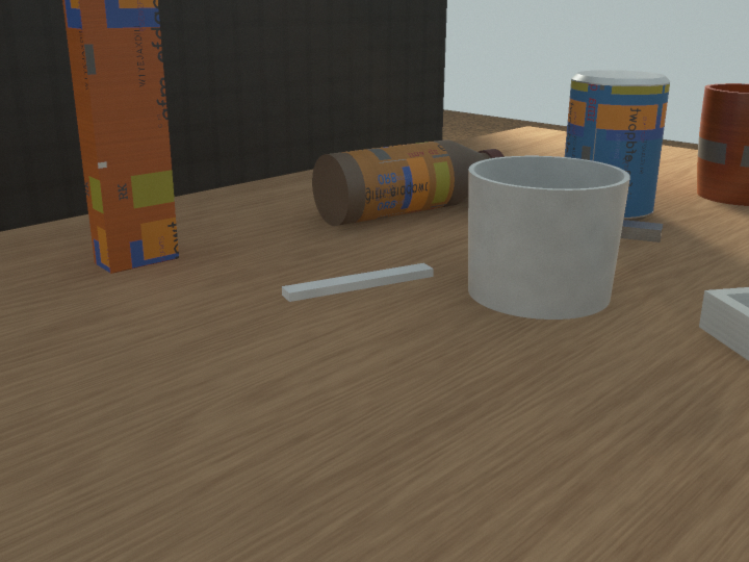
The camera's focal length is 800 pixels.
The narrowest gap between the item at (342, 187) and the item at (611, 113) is 0.05 meters.
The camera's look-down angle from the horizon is 20°.
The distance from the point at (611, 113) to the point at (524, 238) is 0.22 meters.
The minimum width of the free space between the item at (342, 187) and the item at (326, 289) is 0.10 meters.
